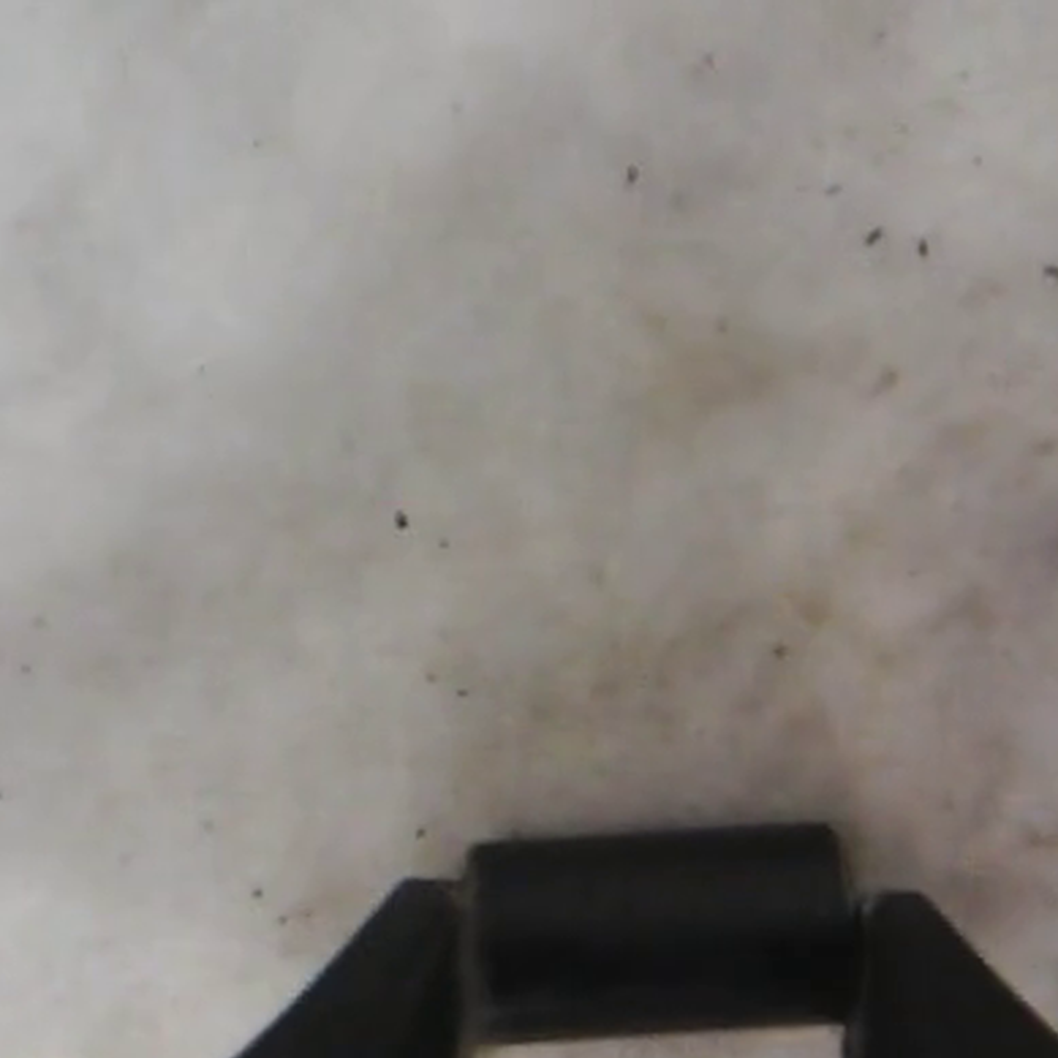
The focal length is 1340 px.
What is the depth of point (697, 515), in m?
0.12
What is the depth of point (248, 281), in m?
0.12
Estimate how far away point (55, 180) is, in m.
0.11
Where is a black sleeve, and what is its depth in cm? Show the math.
Position in the image: (656, 934)
Edges: (653, 833), (665, 1032)
Apparent span = √((665 - 653)² + (1032 - 833)²) = 199 px
Actual span ≈ 1.7 cm
Distance = focal length · actual span / apparent span = 1340 · 1.7 / 199 = 11.4 cm
